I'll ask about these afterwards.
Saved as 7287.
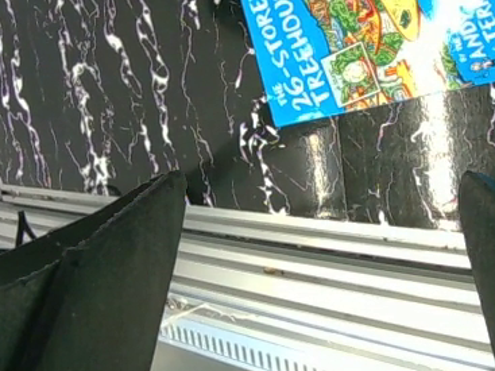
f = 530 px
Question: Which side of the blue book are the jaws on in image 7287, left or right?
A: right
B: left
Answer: B: left

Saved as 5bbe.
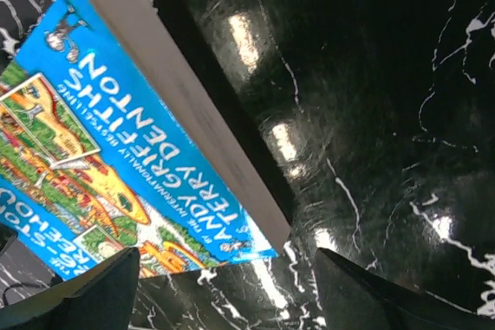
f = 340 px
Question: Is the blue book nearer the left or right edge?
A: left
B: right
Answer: A: left

